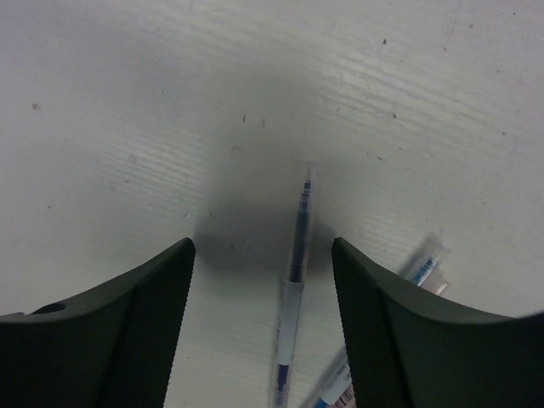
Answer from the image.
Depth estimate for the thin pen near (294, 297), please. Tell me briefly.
The estimated depth of the thin pen near (294, 297) from the camera is 15.8 centimeters.
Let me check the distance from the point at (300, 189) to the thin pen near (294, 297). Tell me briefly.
The distance from the point at (300, 189) to the thin pen near (294, 297) is 5.3 centimeters.
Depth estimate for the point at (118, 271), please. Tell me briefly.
From where the picture was taken, the point at (118, 271) is about 16.1 centimeters away.
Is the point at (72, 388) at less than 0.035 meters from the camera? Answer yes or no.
no
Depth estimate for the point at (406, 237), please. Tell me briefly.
From the viewpoint of this photo, the point at (406, 237) is 14.9 centimeters away.
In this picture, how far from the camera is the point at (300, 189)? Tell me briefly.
The depth of the point at (300, 189) is 14.3 centimeters.
